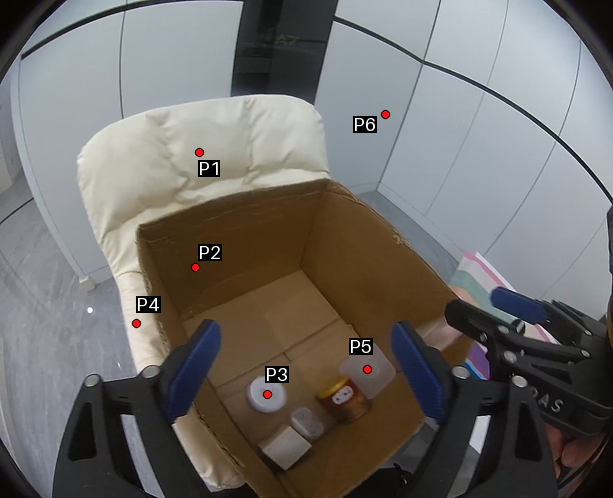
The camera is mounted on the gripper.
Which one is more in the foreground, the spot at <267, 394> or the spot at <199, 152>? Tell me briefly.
The spot at <267, 394>, it seems.
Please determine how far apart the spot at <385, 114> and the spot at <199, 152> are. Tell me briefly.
About 119.8 centimetres apart.
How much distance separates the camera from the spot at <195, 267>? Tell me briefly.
30.5 centimetres.
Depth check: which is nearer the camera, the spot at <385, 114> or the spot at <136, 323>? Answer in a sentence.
It looks like the spot at <136, 323> is nearer.
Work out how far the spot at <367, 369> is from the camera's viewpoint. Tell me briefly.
Maybe 34.4 centimetres.
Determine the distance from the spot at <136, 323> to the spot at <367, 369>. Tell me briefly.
About 35.0 centimetres.
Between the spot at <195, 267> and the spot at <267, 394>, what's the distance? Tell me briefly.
About 20.6 centimetres apart.
